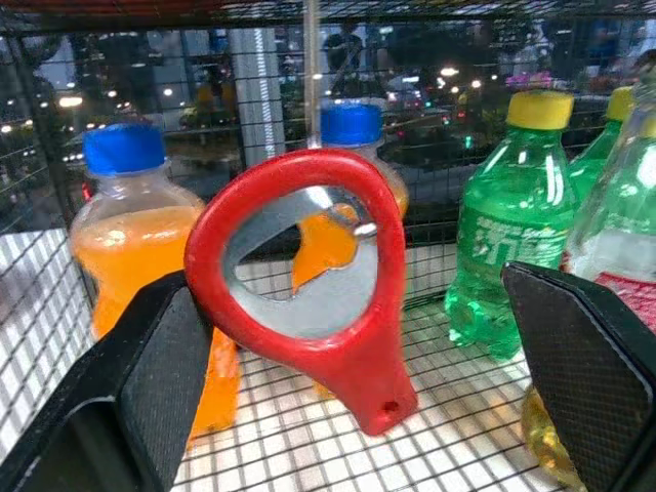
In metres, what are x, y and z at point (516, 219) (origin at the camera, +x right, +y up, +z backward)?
(0.102, 0.016, -0.219)

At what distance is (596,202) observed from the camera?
158 mm

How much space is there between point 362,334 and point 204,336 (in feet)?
0.113

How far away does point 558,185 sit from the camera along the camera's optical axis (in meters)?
0.218

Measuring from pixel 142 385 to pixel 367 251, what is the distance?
0.050 metres

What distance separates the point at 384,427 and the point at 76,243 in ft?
0.465

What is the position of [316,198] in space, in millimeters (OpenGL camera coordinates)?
(-3, 11, -85)

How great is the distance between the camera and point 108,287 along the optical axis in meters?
0.171

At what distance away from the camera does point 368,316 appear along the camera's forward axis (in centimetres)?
9.0

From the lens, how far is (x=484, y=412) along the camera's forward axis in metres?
0.231

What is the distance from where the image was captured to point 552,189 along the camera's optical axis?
217 millimetres

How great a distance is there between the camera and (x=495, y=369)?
0.260 meters

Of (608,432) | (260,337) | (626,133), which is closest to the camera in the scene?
(608,432)

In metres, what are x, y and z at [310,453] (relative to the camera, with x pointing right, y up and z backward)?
(-0.010, -0.108, -0.213)

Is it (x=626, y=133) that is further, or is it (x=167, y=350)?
(x=626, y=133)

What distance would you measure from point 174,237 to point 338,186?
107mm

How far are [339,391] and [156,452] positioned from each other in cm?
4.2

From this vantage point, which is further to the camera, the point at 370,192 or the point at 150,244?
the point at 150,244

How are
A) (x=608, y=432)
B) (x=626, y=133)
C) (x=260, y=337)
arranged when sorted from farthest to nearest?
(x=626, y=133) > (x=260, y=337) > (x=608, y=432)

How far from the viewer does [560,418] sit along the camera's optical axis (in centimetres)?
7.8

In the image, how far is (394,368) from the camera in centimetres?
9.6

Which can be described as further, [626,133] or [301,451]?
[301,451]

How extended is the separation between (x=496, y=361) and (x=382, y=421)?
0.195m
